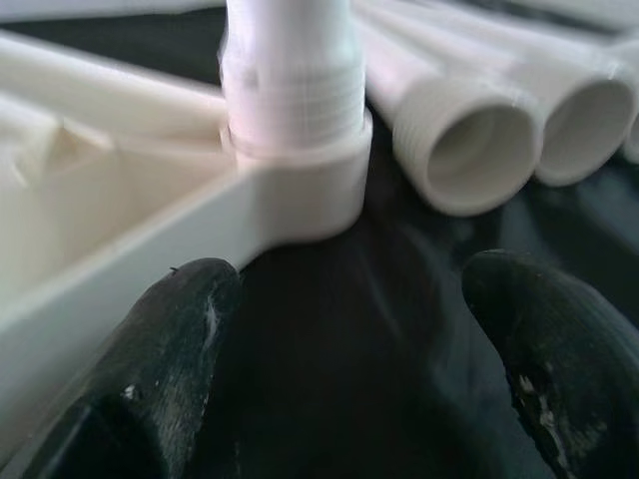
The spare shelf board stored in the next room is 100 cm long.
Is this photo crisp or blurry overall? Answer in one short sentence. The photo is rather blurry overall.
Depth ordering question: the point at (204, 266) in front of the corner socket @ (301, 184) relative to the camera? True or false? true
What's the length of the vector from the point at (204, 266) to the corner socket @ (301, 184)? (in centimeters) approx. 5.4 centimeters
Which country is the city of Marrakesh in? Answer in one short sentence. Marrakesh is in Morocco.
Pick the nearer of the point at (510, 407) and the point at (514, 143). the point at (510, 407)
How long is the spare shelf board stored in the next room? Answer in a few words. 100 cm
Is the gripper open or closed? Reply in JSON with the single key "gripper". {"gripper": "open"}
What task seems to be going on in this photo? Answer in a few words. Assembling white plastic parts
